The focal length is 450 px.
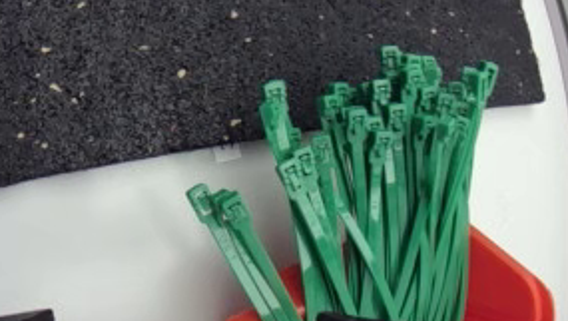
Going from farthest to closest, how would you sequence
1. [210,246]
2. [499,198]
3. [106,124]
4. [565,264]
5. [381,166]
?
1. [565,264]
2. [499,198]
3. [210,246]
4. [106,124]
5. [381,166]

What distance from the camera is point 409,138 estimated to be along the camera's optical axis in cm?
18.8

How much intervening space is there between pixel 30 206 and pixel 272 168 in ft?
0.434

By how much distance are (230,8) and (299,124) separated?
75mm

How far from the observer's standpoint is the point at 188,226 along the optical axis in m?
0.234

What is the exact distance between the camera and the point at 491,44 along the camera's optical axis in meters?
0.341

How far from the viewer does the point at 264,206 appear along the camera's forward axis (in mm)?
255

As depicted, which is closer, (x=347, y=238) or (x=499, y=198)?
(x=347, y=238)

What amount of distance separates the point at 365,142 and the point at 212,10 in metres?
0.114

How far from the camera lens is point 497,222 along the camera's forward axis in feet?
1.148

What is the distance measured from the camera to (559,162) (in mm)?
406

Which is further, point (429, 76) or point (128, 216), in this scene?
point (128, 216)

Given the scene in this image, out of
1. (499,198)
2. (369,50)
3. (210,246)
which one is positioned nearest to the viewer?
(210,246)

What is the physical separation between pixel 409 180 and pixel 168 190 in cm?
12.1

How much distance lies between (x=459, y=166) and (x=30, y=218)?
20.7cm

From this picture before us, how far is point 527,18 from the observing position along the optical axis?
1.295ft

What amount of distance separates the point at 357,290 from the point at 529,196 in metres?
0.267

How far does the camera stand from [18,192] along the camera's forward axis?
0.194m

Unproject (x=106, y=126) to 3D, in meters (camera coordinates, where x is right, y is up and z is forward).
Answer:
(-0.086, 0.018, 0.209)

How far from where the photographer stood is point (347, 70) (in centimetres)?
27.3

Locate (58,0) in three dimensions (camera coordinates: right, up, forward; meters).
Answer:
(-0.110, 0.085, 0.201)

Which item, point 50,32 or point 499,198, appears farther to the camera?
point 499,198

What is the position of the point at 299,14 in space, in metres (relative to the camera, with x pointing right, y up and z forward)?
(0.012, 0.086, 0.261)
